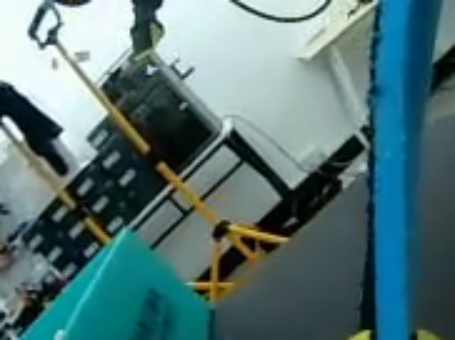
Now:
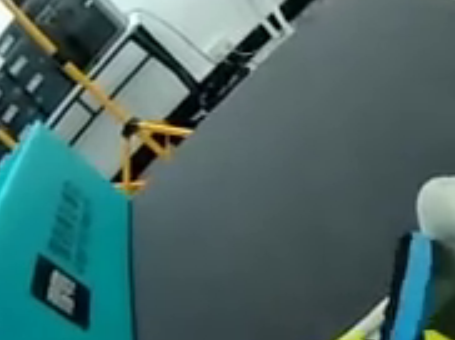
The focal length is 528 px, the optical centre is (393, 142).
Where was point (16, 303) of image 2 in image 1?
out of view
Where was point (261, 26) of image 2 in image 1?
[354, 137]
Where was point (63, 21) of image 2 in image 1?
[158, 119]
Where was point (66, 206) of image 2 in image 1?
[148, 311]
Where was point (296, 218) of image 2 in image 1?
out of view
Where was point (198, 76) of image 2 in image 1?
[291, 184]
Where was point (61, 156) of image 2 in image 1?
[146, 264]
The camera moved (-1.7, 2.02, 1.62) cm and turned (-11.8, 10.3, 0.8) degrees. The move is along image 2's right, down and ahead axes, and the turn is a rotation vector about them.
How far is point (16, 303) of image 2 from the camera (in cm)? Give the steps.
Same point in image 1: out of view, so can't triangulate
Depth by eye ≈ 28.5 cm
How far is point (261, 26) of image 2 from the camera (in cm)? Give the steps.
Same point in image 1: (354, 137)
Lens distortion: too large to triangulate
Depth by eye ≈ 312.3 cm
